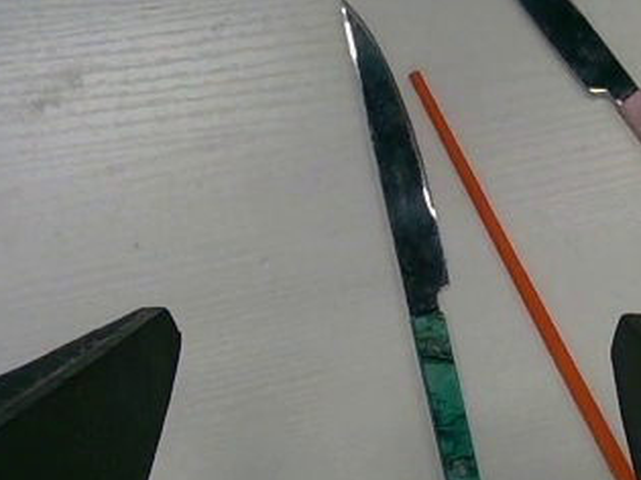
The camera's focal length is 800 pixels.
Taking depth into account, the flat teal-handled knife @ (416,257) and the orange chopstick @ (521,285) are 4 cm apart.
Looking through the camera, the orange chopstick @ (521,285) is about 29 cm away.
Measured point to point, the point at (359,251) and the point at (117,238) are 9 cm apart.
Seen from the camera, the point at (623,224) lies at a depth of 30 cm.
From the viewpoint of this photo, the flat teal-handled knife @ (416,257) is 29 cm away.
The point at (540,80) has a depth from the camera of 30 cm.
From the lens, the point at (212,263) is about 29 cm away.
